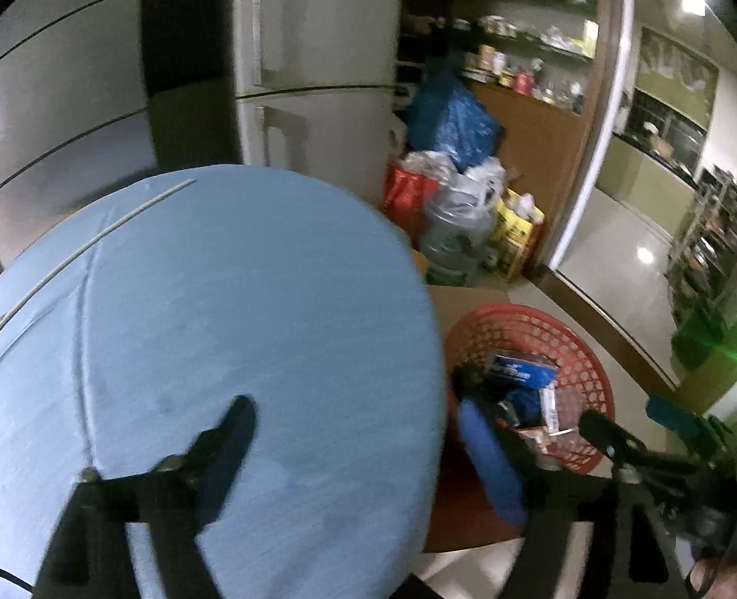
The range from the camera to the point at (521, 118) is 1.047 m.
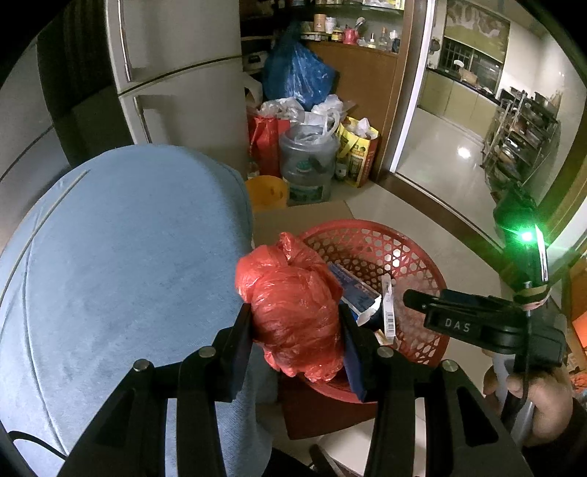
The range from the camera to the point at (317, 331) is 0.093 m.
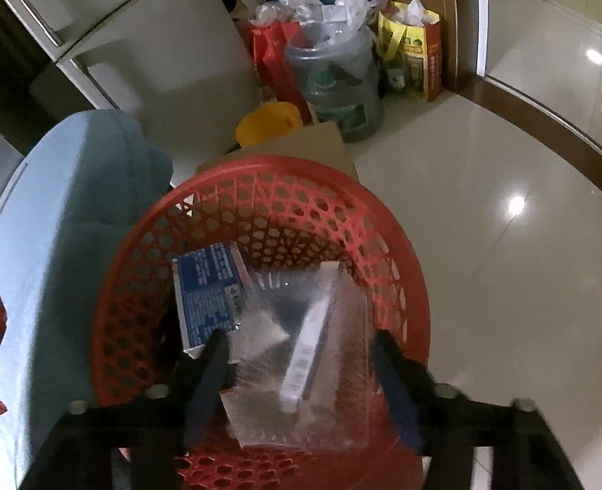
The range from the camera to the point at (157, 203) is 0.220 m.
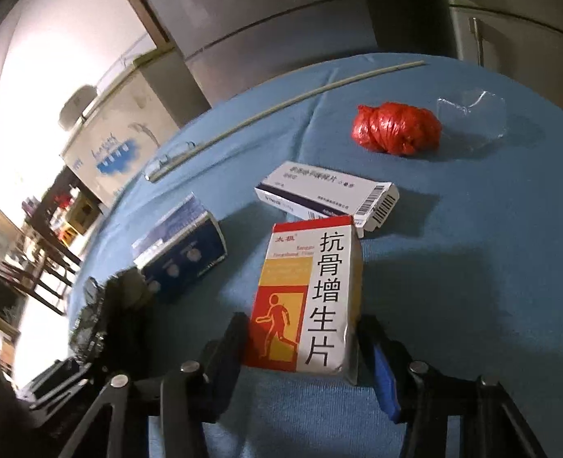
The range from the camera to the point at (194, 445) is 0.041 m.
